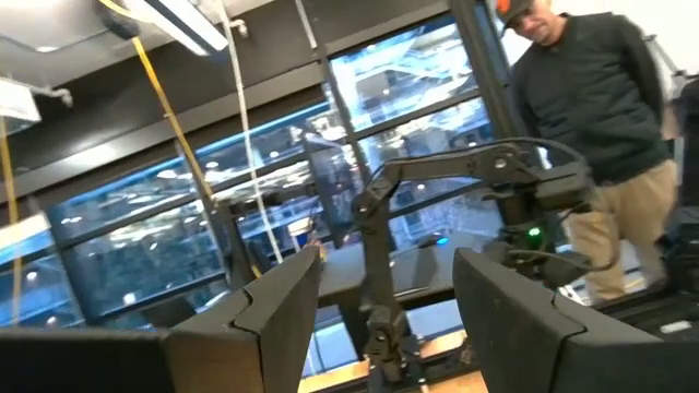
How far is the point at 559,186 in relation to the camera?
0.523 m

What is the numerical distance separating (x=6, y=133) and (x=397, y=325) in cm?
420.2

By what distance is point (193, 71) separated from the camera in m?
3.106

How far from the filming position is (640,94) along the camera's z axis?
1.293 meters

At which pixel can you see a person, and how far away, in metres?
(595, 120), 1.319 metres

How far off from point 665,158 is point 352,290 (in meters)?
1.251

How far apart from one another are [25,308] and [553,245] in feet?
15.334

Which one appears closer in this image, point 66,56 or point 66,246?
point 66,56

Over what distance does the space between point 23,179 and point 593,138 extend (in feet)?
14.631

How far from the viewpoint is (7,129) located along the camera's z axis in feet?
10.184

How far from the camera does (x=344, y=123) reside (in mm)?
3105

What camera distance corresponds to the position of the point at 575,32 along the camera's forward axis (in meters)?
1.329

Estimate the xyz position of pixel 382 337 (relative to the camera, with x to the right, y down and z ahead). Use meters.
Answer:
(0.060, 0.278, 0.711)

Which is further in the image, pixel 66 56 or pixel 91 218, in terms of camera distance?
pixel 91 218

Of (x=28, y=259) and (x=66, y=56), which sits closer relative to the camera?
(x=66, y=56)

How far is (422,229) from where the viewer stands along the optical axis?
3.253 m

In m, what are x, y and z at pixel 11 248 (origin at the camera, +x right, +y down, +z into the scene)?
(-3.330, 0.470, 3.418)

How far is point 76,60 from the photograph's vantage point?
9.923 ft
